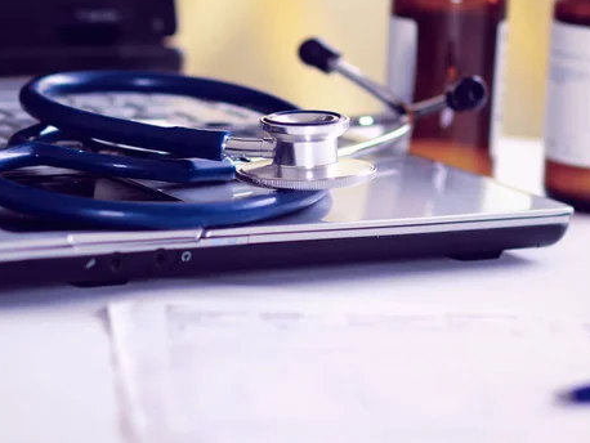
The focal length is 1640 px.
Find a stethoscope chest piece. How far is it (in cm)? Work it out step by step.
Position in the image: (305, 153)
Opposite edges: (238, 164), (374, 166)
Size in the image = sqrt((374 - 238)^2 + (166 - 164)^2) = 136 px
Physical size: about 4.4 cm
Depth = focal length * physical size / size in the image = 1640 * 4.4 / 136 = 53.1 cm
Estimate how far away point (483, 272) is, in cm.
57.4
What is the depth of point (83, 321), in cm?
50.9
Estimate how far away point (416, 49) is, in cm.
70.2
